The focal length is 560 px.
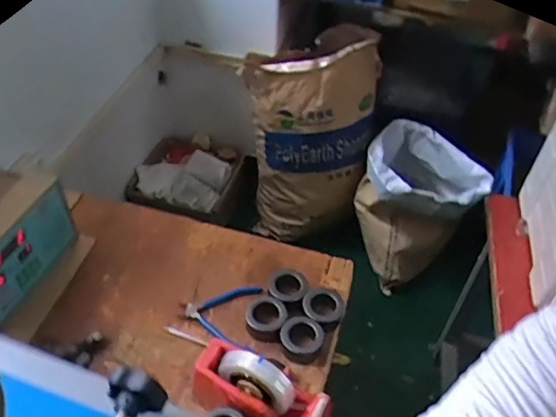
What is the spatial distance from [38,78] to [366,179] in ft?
3.845

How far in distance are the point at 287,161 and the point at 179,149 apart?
48.4cm

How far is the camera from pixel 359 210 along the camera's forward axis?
1.699 metres

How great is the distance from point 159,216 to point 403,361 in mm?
937

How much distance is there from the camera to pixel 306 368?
873 millimetres

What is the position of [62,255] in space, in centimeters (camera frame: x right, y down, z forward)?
(-37.4, 8.1, 97.2)

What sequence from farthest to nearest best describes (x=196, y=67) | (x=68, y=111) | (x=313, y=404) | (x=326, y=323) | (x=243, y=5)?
(x=68, y=111) > (x=196, y=67) > (x=243, y=5) > (x=326, y=323) > (x=313, y=404)

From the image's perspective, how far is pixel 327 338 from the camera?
2.977ft

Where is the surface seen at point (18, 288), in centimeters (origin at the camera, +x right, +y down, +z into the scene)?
(-41.5, 12.8, 89.7)

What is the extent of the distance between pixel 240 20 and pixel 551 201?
0.999 m

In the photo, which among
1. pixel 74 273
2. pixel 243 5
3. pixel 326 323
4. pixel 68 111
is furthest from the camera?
pixel 68 111

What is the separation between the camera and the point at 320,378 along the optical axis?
2.858 feet

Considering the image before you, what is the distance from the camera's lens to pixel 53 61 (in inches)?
73.79

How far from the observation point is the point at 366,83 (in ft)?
4.972

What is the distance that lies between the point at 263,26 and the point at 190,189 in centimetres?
55.4

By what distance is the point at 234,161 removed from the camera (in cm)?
183.7

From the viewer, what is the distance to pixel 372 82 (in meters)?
1.507

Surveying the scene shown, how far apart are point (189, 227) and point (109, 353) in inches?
10.48

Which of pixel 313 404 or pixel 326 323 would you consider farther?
pixel 326 323

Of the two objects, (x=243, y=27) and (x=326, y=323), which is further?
(x=243, y=27)

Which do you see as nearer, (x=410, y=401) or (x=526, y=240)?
(x=526, y=240)

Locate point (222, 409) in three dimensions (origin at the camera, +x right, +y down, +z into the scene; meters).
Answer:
(-0.074, 0.269, 0.749)

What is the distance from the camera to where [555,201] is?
34.02 inches
